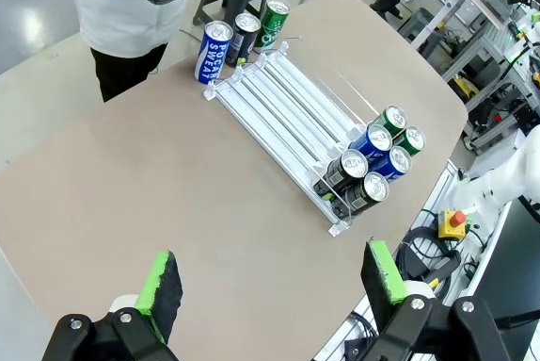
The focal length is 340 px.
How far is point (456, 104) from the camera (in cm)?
92.9
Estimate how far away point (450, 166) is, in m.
1.00
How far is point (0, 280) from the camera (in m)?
1.10
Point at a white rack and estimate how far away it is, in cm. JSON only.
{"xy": [305, 130], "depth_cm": 69.7}
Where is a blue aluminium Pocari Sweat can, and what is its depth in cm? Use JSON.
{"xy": [373, 144], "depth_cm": 55.6}
